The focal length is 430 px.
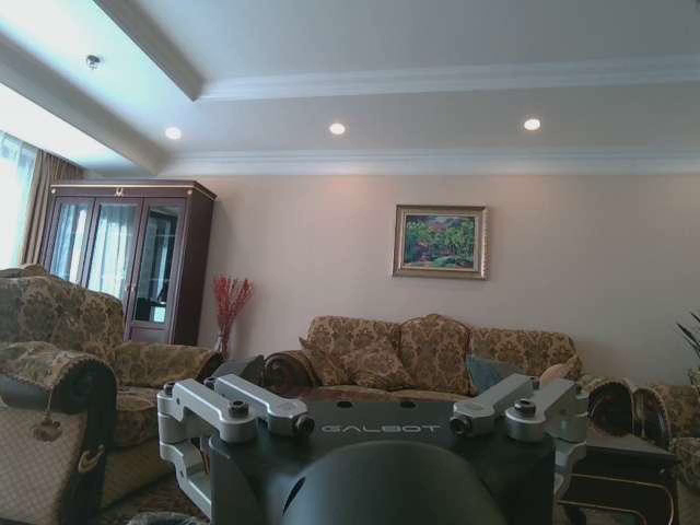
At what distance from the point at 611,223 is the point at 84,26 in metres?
4.017

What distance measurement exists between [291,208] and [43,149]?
2.420 metres

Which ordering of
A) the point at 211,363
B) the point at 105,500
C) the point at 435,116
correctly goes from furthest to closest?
the point at 435,116 > the point at 211,363 > the point at 105,500

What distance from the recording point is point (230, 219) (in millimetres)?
4147

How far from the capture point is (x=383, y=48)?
272.2cm

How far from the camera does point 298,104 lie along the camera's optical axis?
3255 millimetres

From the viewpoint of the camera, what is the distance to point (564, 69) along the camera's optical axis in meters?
2.741

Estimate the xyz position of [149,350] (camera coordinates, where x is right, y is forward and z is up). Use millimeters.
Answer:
(-1141, 2484, -498)

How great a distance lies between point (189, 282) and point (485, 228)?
2631 millimetres

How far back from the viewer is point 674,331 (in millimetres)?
3248

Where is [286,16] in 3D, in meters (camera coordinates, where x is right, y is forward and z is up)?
(-0.347, 2.505, 1.467)

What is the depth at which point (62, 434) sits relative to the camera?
5.271ft

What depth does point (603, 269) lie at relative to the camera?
3.427m

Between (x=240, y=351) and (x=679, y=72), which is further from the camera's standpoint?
(x=240, y=351)

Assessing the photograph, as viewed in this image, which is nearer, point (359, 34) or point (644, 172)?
point (359, 34)

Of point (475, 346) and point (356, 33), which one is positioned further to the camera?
point (475, 346)

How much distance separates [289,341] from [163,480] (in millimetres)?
1754

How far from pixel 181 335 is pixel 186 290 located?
395 millimetres

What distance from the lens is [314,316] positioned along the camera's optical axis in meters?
3.826

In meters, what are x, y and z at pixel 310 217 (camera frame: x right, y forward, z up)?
(-0.324, 3.996, 0.449)

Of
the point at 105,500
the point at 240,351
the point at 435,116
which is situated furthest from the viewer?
the point at 240,351

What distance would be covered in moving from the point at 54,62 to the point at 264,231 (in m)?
2.001

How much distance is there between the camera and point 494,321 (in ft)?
11.570
